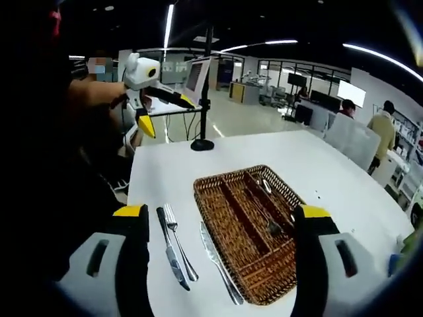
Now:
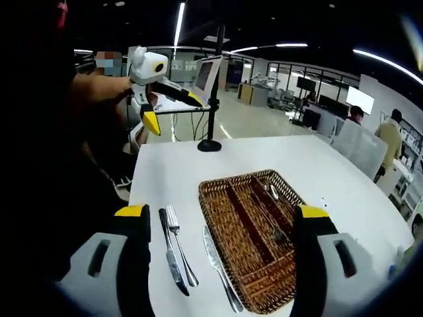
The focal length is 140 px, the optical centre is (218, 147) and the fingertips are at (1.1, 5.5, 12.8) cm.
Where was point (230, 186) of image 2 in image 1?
[223, 182]
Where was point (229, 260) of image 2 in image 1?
[225, 253]
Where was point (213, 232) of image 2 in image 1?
[209, 226]
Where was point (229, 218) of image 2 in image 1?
[224, 213]
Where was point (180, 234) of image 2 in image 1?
[178, 230]
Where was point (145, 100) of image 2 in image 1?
[139, 104]
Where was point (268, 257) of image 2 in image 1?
[264, 249]
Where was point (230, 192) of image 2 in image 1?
[224, 188]
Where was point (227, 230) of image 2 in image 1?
[223, 225]
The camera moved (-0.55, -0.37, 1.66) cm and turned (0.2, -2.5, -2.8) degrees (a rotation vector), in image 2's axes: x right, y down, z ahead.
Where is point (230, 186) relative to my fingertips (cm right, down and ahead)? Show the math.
Same point in image 1: (223, 182)
Lens distortion: small
Corrected for the turn = (223, 182) rotated by (-0.2, 2.5, 2.8) degrees = (227, 183)
Disparity in x = 227 − 230 = -3 px, too small to triangulate
Depth by eye ≈ 36.6 cm
Right of the camera ≈ 3.2 cm
Down from the camera ≈ 10.6 cm
Offset = (right, down, depth) − fingertips = (3.2, 10.6, 36.6) − (1.1, 5.5, 12.8) = (2.1, 5.1, 23.8) cm
Between the fingers? no
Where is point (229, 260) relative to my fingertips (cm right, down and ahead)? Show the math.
Same point in image 1: (225, 253)
Lens distortion: too large to triangulate
Depth by eye ≈ 18.8 cm
Right of the camera ≈ 1.8 cm
Down from the camera ≈ 20.2 cm
Offset = (right, down, depth) − fingertips = (1.8, 20.2, 18.8) − (1.1, 5.5, 12.8) = (0.7, 14.7, 6.0) cm
Between the fingers? no
